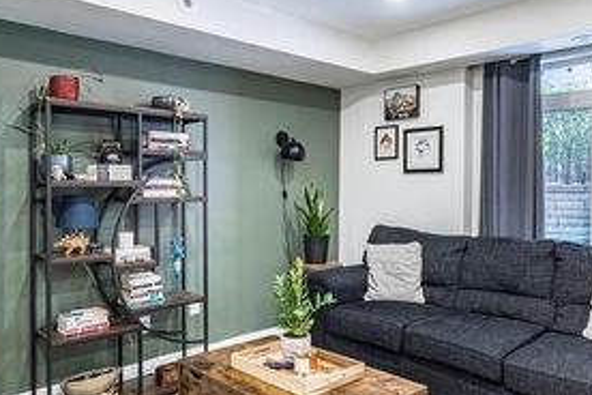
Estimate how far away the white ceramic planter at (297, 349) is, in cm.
242.4
